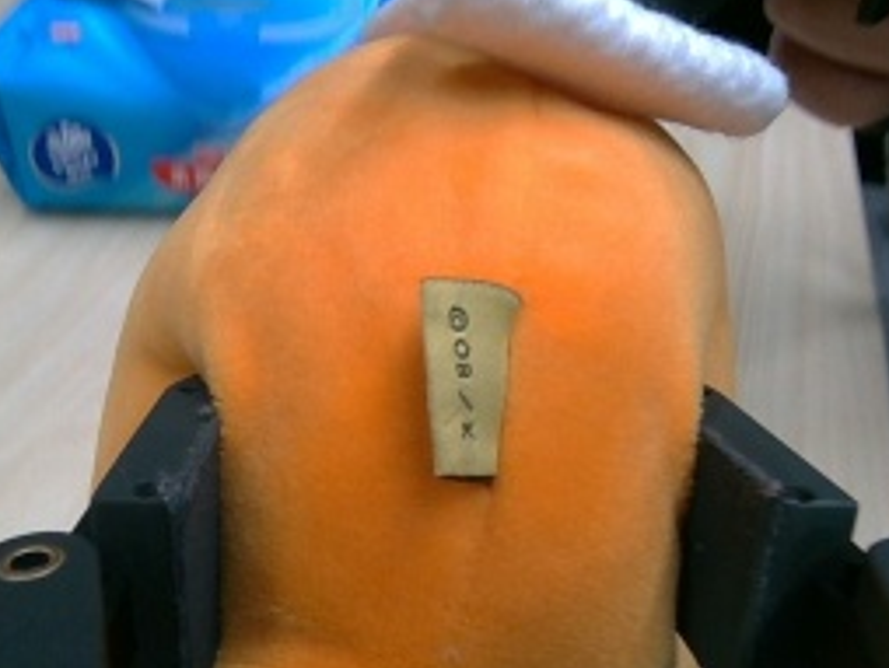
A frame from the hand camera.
What's the biggest dimension of the small beige label at (474, 309), in inches? Return JSON. -> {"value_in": 0.8}
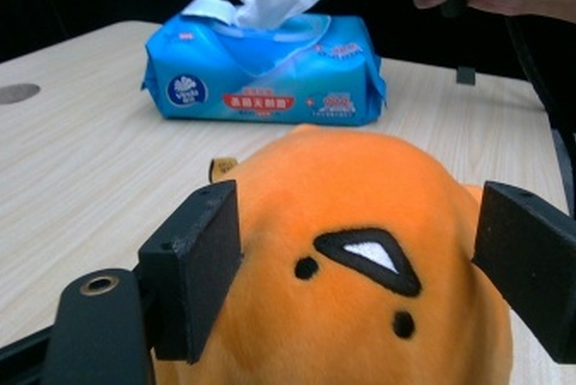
What's the biggest dimension of the blue wipes pack at (293, 72), in inches? Return JSON. -> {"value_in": 7.7}
